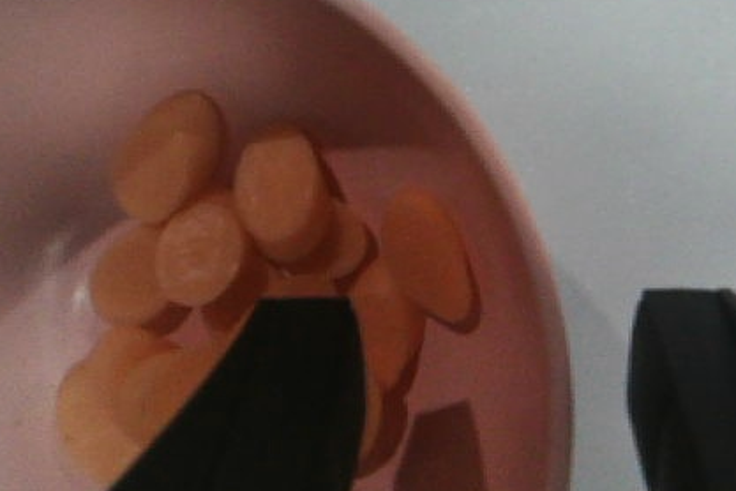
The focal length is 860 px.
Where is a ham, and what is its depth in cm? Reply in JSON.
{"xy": [285, 193], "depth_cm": 16.5}
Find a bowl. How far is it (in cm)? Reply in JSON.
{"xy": [39, 57], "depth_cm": 15.5}
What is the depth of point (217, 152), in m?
0.170
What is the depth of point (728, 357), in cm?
9.6
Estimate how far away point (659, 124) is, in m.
0.175
